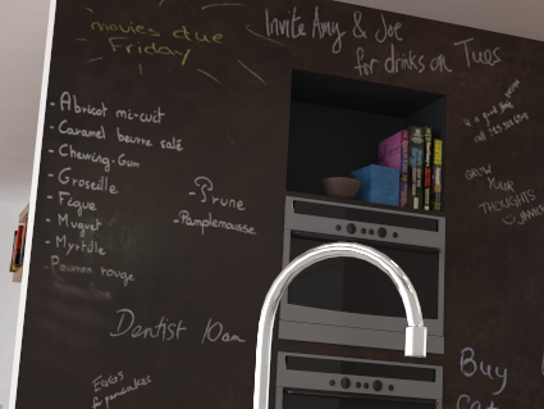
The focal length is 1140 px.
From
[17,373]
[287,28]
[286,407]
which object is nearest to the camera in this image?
[17,373]

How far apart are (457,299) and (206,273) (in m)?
0.89

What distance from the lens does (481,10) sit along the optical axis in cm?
393

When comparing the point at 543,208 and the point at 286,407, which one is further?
the point at 543,208

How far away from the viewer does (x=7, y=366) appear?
7.18 metres

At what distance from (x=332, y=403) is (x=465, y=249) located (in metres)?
0.73

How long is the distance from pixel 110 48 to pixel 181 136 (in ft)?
1.17

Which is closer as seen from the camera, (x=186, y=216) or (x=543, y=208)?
(x=186, y=216)

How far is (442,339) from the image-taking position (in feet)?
12.4

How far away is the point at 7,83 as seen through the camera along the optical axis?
498 cm

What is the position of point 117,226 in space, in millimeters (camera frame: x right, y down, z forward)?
(-476, 67, 3481)

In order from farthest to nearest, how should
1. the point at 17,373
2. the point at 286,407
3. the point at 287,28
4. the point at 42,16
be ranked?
the point at 42,16 > the point at 287,28 > the point at 286,407 > the point at 17,373

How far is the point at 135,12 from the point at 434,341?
146cm

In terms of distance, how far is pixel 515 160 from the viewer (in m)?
4.03

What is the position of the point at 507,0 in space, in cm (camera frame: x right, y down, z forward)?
(79, -68, 383)

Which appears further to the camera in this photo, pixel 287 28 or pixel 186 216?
pixel 287 28

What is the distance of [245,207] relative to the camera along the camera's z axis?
3.64m

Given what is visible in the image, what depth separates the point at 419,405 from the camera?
3716mm

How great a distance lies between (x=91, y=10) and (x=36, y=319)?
39.0 inches

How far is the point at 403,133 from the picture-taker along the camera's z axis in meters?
3.93

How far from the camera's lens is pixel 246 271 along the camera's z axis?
360 cm

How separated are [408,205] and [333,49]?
590mm

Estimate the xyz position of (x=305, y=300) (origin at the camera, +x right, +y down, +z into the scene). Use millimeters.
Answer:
(106, 308, 3646)
